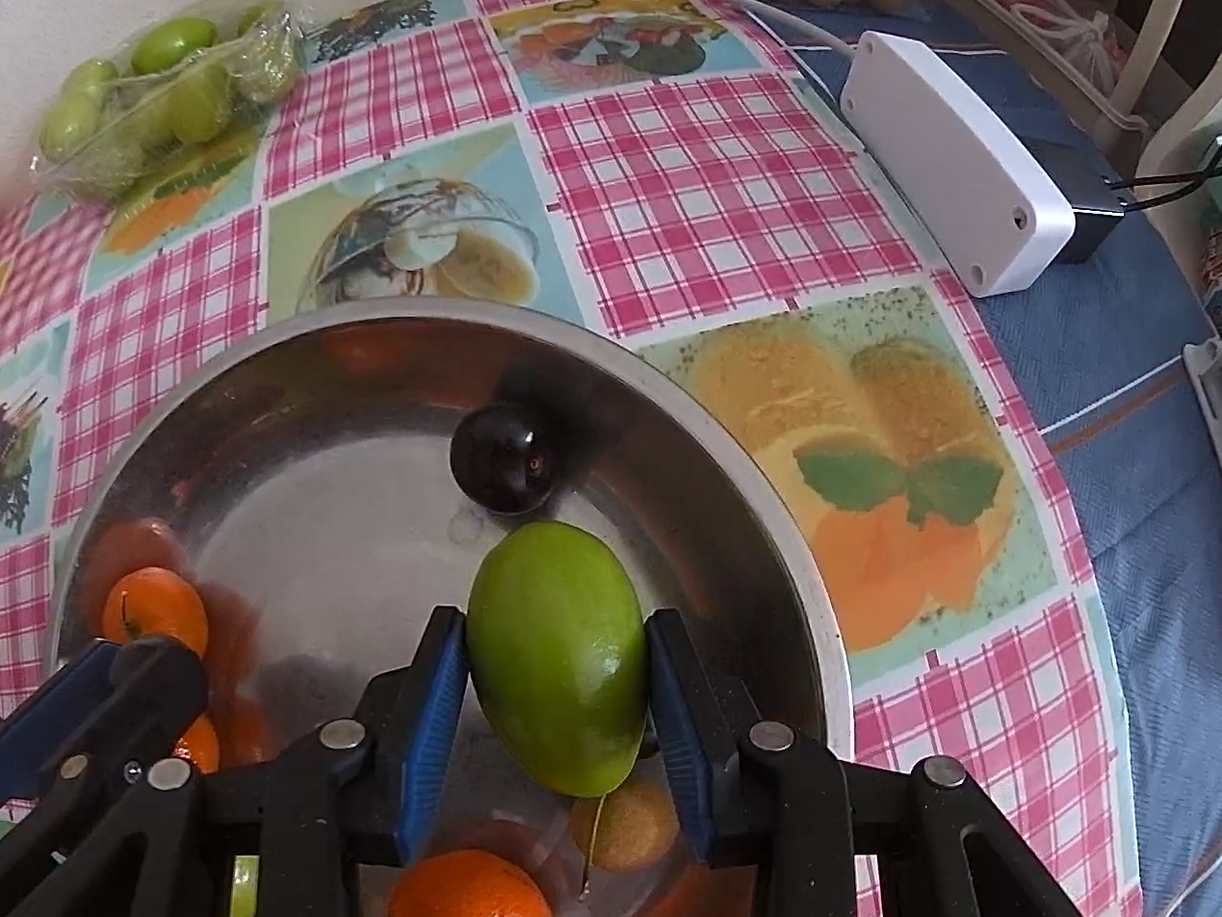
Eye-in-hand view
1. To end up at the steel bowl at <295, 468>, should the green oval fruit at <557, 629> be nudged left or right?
left
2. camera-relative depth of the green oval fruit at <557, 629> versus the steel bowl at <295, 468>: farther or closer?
closer
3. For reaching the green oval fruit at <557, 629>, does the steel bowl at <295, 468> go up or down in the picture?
down
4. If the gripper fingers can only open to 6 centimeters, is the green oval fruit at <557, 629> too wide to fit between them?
no
